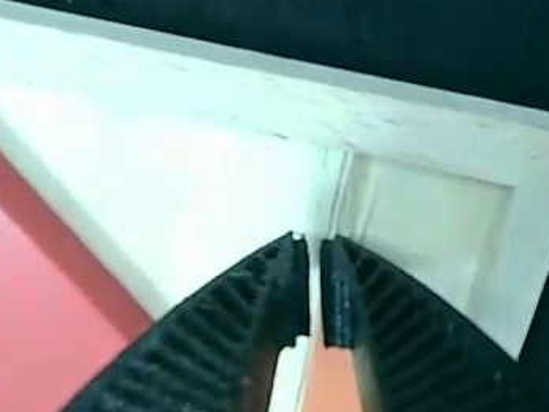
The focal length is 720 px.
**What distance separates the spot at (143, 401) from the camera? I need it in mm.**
95

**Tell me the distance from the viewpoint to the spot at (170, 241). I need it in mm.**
131

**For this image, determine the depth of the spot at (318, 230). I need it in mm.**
126

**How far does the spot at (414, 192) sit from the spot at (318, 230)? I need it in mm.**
19

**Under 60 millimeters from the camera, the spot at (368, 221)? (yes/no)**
no

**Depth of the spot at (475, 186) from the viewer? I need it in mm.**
116

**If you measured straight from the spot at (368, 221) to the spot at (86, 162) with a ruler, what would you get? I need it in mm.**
49

